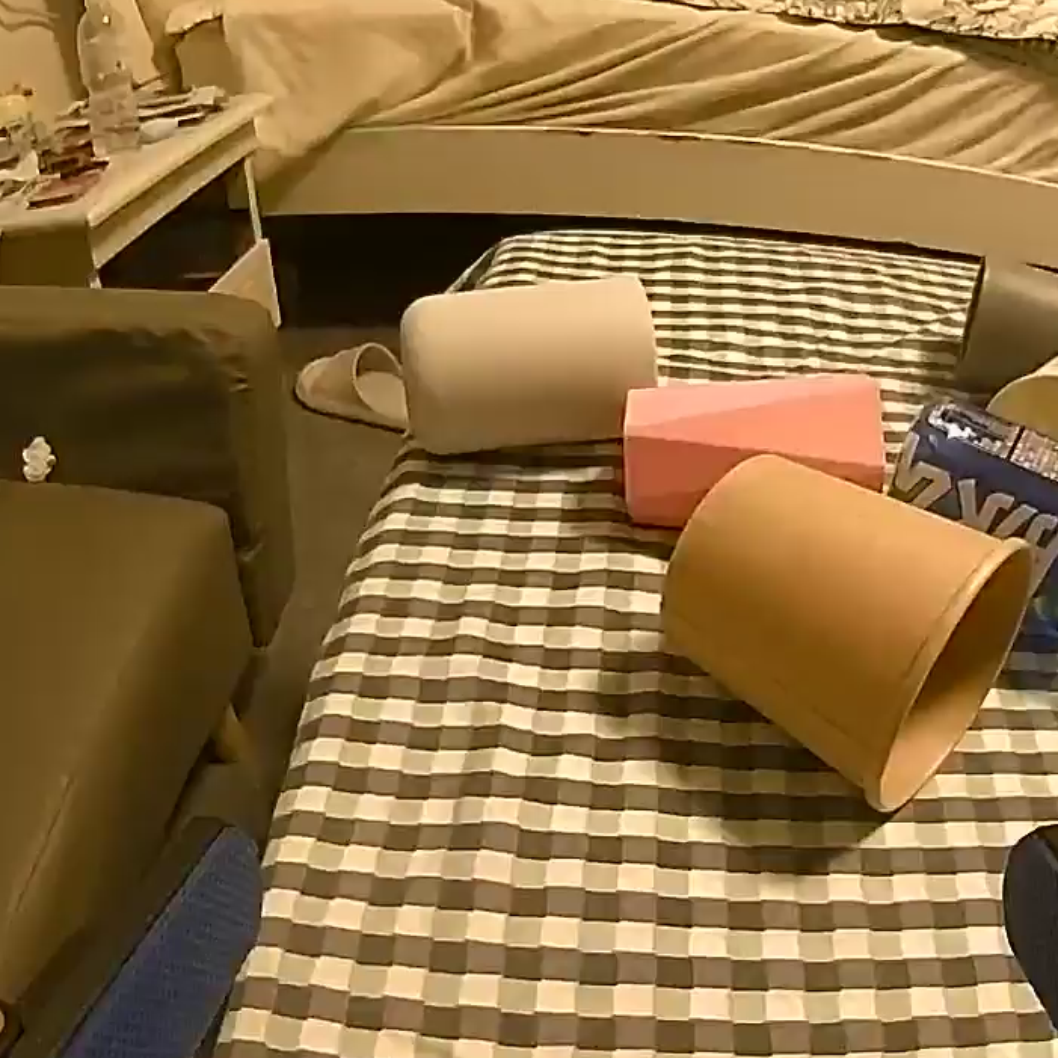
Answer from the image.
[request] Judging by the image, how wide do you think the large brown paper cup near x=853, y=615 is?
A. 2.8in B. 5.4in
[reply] A
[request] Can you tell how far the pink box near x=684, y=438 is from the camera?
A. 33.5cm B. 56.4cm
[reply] A
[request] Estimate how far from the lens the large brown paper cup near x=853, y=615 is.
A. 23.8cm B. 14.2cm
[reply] A
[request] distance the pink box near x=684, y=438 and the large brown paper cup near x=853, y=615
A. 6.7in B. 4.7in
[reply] B
